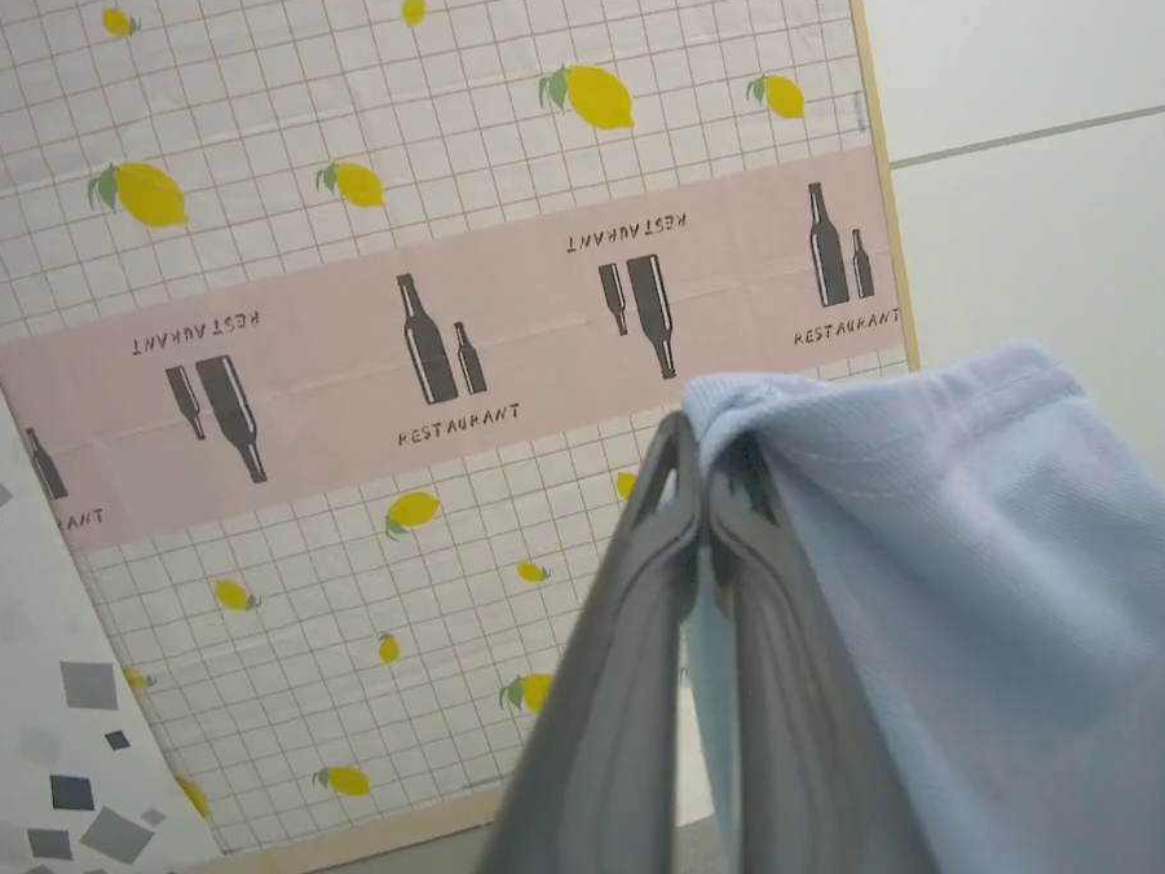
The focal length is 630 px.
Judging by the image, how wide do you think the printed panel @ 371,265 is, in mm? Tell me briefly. The printed panel @ 371,265 is approximately 297 millimeters in width.
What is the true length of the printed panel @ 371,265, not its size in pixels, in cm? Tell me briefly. Measured along its longest side, the printed panel @ 371,265 is about 120.8 centimeters.
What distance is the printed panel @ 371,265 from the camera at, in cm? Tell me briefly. The printed panel @ 371,265 has a depth from the camera of 82.9 centimeters.
